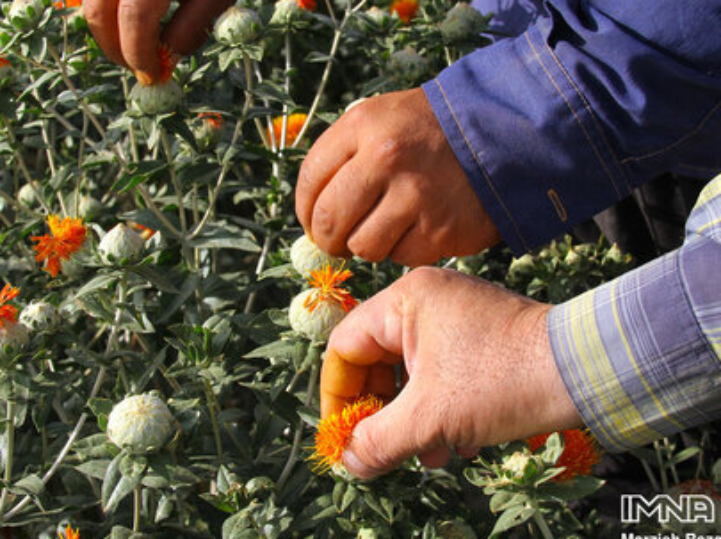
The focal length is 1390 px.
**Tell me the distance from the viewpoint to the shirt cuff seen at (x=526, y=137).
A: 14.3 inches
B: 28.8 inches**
B: 28.8 inches

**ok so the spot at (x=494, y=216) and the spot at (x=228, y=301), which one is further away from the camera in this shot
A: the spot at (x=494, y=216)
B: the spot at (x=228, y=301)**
B: the spot at (x=228, y=301)

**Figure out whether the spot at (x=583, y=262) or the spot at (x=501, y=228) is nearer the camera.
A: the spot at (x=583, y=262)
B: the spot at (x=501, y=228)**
B: the spot at (x=501, y=228)

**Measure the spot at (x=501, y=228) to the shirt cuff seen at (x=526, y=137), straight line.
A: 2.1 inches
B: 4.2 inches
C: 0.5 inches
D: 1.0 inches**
A: 2.1 inches

